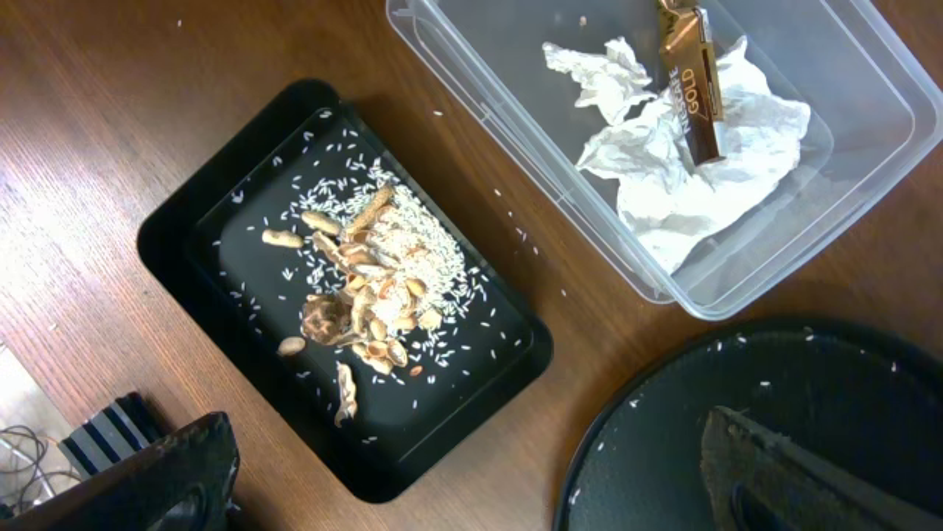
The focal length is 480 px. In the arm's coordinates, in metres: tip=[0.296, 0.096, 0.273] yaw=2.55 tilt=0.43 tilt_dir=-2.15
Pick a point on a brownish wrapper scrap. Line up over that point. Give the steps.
Brownish wrapper scrap: at (688, 58)
Spot straight below the gripper: (472, 302)
Offset right in the picture ~ 0.148 m
Offset up in the picture ~ 0.176 m
Picture right, in the arm's axes = (cos(yaw), sin(yaw)) = (cos(2.55), sin(2.55)) = (-0.830, 0.558)
Picture up, in the arm's axes = (-sin(yaw), cos(yaw)) = (-0.558, -0.830)
Move = offset right * picture right + offset up * picture up = 0.148 * (-0.830, 0.558) + 0.176 * (-0.558, -0.830) = (-0.221, -0.063) m
New position = tip + move = (0.296, 0.096) + (-0.221, -0.063) = (0.075, 0.033) m
Distance to move = sqrt((-0.221)**2 + (-0.063)**2) = 0.230 m
Lined up already (within 0.02 m)? 0.230 >= 0.02, so no
